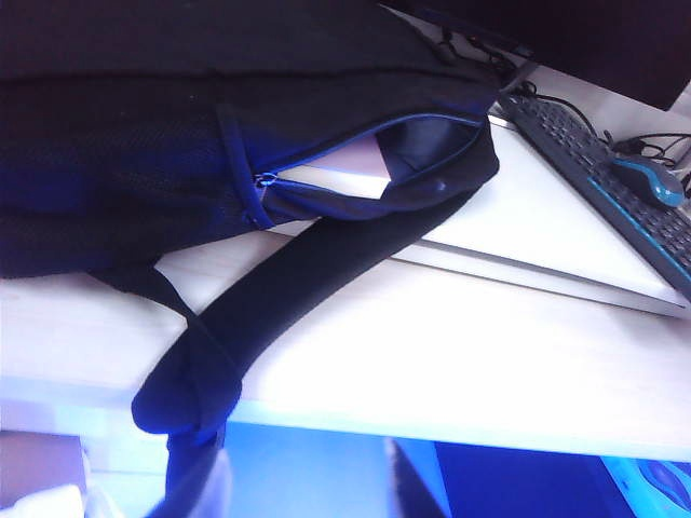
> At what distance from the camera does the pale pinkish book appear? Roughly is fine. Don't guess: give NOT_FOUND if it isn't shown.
14 inches
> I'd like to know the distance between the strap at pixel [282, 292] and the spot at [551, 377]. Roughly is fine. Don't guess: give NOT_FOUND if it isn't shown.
10 inches
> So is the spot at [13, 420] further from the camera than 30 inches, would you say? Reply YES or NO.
NO
